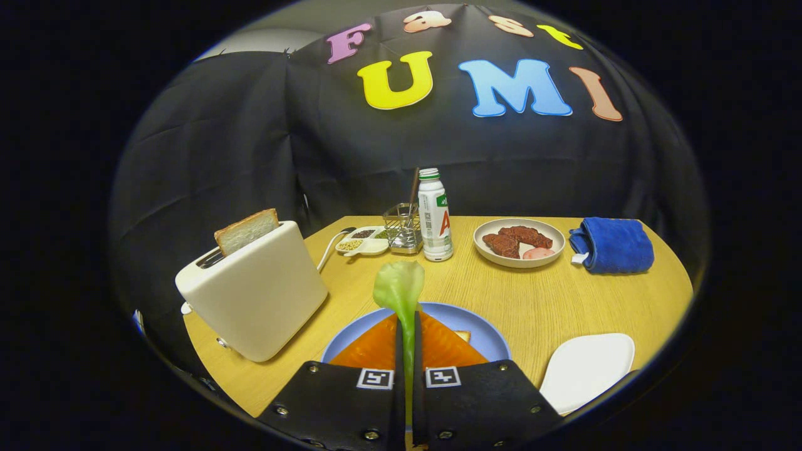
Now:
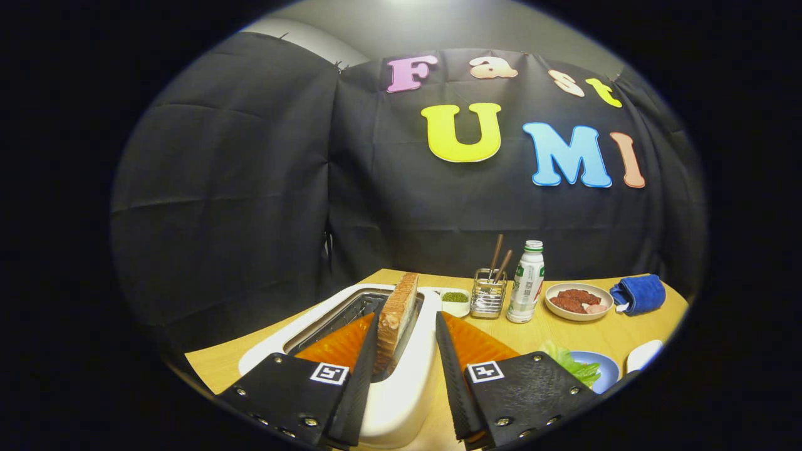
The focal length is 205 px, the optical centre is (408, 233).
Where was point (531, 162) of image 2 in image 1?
[470, 97]
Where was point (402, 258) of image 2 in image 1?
[359, 203]
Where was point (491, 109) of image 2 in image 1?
[422, 56]
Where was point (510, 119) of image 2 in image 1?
[444, 62]
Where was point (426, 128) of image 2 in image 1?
[362, 86]
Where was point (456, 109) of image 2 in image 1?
[388, 63]
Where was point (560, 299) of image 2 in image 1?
[495, 236]
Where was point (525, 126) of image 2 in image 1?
[461, 65]
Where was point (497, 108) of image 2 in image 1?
[428, 54]
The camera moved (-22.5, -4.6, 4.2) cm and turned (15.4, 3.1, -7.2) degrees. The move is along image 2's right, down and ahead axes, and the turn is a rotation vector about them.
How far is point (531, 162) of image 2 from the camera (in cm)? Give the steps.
In image 1: (470, 97)
Lens distortion: too large to triangulate
Depth ≈ 61.4 cm
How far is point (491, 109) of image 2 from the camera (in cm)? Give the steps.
In image 1: (422, 56)
Lens distortion: too large to triangulate
Depth ≈ 64.5 cm
